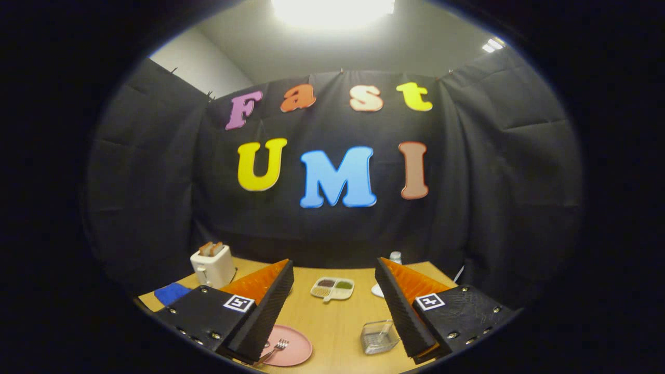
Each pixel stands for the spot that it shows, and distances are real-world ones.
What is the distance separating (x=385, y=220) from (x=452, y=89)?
2.942 ft

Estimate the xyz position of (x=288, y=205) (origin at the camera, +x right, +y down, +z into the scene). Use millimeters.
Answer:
(-218, 64, 758)

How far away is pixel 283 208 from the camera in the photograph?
0.761 m

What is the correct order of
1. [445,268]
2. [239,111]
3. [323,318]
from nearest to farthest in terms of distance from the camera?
[323,318], [445,268], [239,111]

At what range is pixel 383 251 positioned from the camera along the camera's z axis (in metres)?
0.721

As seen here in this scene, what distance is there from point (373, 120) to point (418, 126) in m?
0.221

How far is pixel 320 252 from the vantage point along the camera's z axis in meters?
0.751

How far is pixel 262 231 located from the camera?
0.775m

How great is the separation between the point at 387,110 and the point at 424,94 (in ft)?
0.887

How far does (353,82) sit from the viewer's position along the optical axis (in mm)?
713

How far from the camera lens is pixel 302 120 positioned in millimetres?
744

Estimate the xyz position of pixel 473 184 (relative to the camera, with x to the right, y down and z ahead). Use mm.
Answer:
(632, -51, 595)

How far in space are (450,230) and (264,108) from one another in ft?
3.914

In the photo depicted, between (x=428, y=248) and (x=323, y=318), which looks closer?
(x=323, y=318)

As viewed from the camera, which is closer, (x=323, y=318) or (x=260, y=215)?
(x=323, y=318)

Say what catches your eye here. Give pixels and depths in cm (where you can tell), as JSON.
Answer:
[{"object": "blue cloth", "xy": [172, 293]}, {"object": "small bottle", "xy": [396, 257], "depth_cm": 53.4}, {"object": "metal fork", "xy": [279, 346]}, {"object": "white divided dish", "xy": [333, 289], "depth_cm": 51.4}, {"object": "wire cutlery holder", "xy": [380, 337]}, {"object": "white toaster", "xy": [212, 266], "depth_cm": 40.0}]

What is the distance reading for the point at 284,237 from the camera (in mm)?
764

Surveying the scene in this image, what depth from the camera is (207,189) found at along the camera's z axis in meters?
0.802
